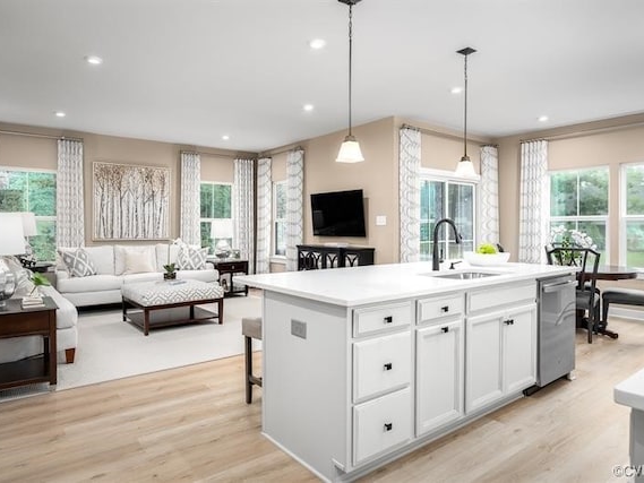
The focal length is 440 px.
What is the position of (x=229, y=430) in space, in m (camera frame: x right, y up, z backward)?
(-0.55, -1.12, -2.63)

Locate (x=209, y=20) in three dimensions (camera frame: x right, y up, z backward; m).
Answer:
(-0.82, 1.62, -3.25)

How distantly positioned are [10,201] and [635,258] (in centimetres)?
898

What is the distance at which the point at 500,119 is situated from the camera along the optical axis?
6211 millimetres

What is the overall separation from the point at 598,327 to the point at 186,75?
5.22m

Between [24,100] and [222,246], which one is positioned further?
[222,246]

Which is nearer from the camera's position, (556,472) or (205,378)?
(556,472)

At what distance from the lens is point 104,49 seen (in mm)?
3738

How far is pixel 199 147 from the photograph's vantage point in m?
8.31

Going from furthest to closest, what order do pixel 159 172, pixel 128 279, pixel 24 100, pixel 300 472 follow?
pixel 159 172 → pixel 128 279 → pixel 24 100 → pixel 300 472

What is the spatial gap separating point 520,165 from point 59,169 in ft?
23.7

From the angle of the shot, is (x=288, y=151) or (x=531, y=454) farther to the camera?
(x=288, y=151)

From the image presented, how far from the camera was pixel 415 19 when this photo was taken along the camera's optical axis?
3.23 meters

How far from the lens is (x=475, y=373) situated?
8.68ft

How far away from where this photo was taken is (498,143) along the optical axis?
7.46 metres

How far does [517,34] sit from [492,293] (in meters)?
2.11

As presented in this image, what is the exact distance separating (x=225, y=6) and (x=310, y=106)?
259 centimetres

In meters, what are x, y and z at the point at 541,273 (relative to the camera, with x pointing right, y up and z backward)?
(1.51, -0.22, -3.07)

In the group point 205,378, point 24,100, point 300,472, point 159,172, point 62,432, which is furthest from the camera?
point 159,172

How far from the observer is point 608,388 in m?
3.34

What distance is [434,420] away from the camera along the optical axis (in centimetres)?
239

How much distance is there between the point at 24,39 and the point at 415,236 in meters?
4.79

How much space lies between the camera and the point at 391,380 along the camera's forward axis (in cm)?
216
